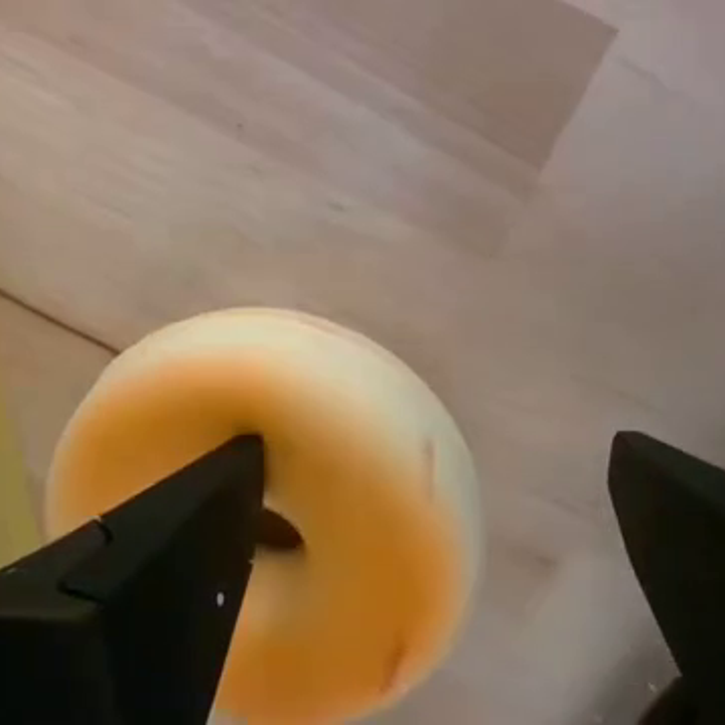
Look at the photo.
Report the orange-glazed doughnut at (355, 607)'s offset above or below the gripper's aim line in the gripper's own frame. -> Down: 28 mm.
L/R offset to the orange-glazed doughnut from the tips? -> Left: 17 mm.
